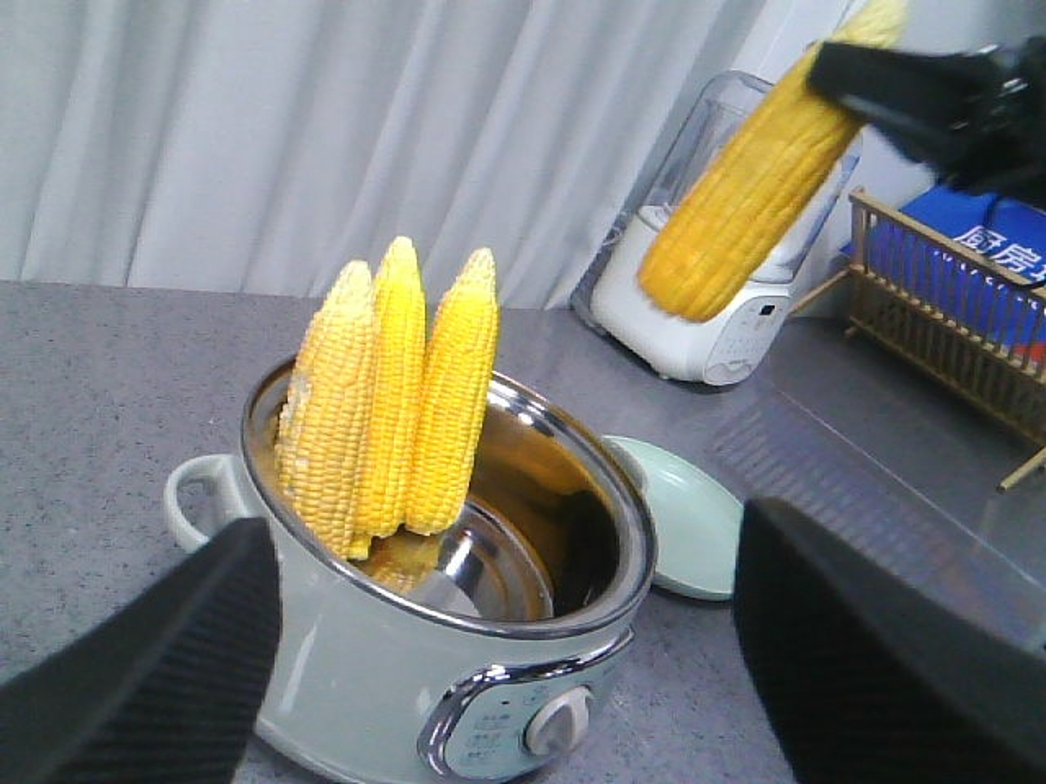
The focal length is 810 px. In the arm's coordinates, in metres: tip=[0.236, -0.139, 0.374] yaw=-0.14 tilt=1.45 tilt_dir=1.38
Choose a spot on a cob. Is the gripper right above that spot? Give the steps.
Cob: at (757, 187)
Where the gripper would land: below the image
Error right in the image ≈ 0.121 m
Error up in the image ≈ 0.275 m
Image right, in the arm's axes = (cos(yaw), sin(yaw)) = (cos(-0.14), sin(-0.14)) = (0.990, -0.140)
Image up, in the arm's axes = (-sin(yaw), cos(yaw)) = (0.140, 0.990)
Move = error right × image right + error up × image up = 0.121 × (0.990, -0.140) + 0.275 × (0.140, 0.990) = (0.158, 0.255) m
Target = tip + move = (0.236, -0.139) + (0.158, 0.255) = (0.394, 0.116) m
Length of the move = √(0.158² + 0.255²) = 0.300 m
Lined up (within 0.02 m)? 0.300 ≥ 0.02, so no
